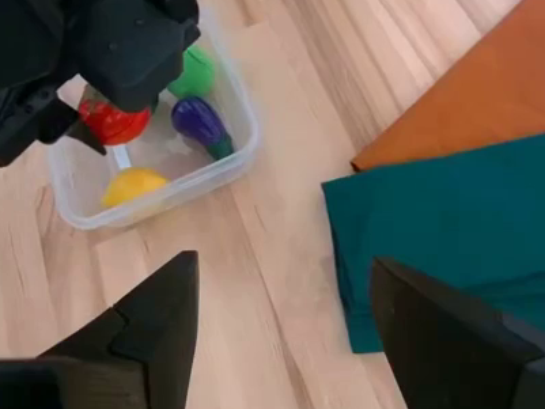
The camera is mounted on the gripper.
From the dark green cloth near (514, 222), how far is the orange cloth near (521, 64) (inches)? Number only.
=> 5.5
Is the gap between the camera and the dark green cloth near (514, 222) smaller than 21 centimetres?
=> nope
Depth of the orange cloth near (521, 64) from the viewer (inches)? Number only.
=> 14.8
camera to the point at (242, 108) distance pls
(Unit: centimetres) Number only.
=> 33.9
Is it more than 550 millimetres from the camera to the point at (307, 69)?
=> nope
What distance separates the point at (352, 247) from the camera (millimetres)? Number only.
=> 333
